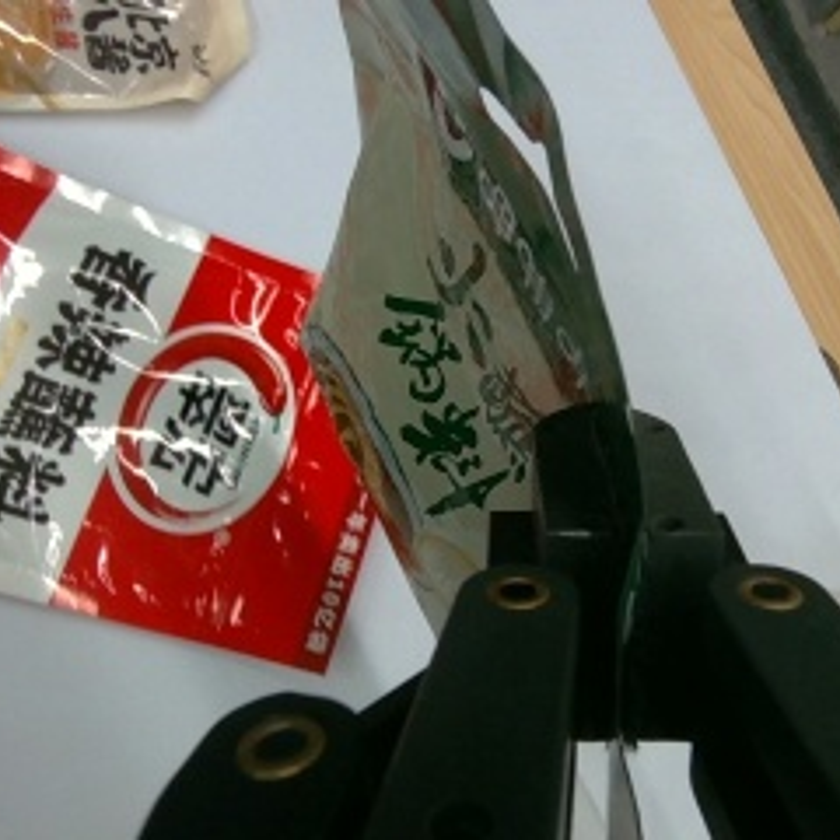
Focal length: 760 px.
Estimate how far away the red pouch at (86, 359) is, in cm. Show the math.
Real span ≈ 15.3 cm
Edge pixels: (24, 595), (127, 206)
Apparent span = sqrt((127 - 24)^2 + (595 - 206)^2) = 402 px
Distance from the camera = focal length * real span / apparent span = 760 * 15.3 / 402 = 28.9 cm
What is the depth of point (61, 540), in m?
0.272
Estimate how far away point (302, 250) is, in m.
0.332
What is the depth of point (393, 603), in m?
0.315
